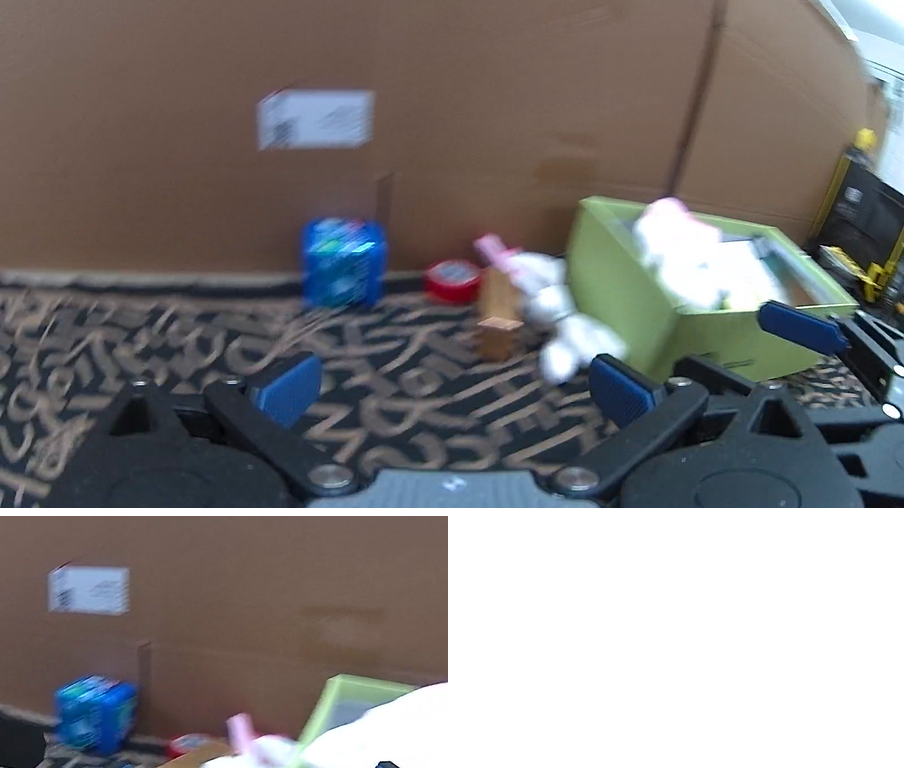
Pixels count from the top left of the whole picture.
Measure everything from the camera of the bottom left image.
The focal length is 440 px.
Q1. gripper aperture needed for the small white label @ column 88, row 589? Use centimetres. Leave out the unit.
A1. 4.6

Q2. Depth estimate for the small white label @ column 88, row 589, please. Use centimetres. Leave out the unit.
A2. 39.8

